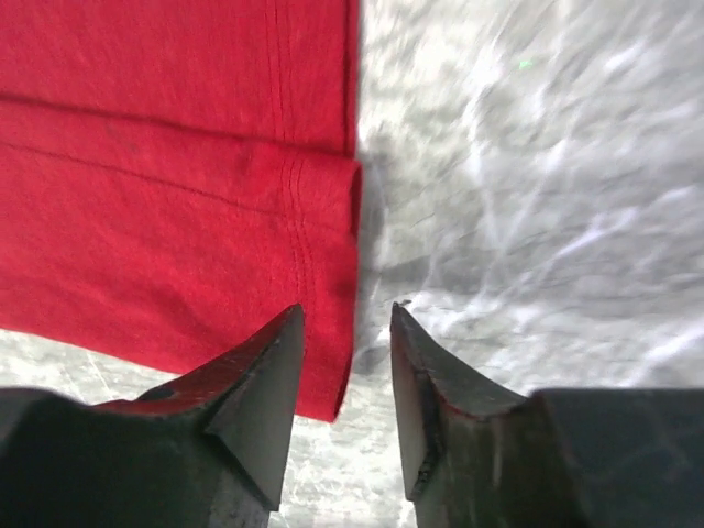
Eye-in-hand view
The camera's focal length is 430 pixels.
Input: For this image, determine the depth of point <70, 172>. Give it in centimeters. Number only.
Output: 16.6
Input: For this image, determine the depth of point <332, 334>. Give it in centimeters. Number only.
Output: 18.0
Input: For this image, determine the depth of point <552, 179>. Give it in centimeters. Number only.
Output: 13.4
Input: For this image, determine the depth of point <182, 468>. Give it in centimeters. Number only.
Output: 5.5
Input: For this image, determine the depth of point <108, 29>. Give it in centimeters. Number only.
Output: 13.8
